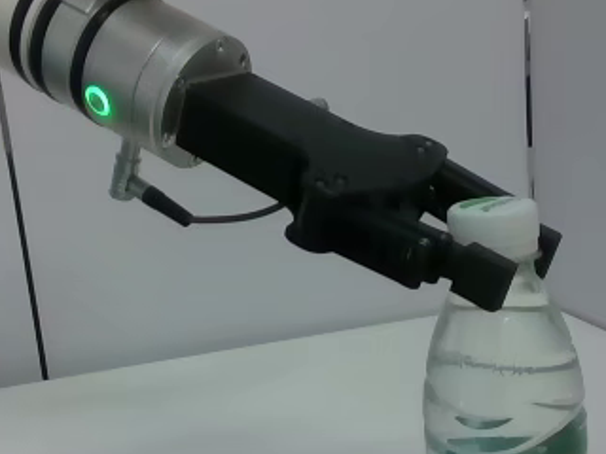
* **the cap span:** 3.1 centimeters
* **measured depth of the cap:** 40.3 centimeters
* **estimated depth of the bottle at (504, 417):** 41.3 centimeters
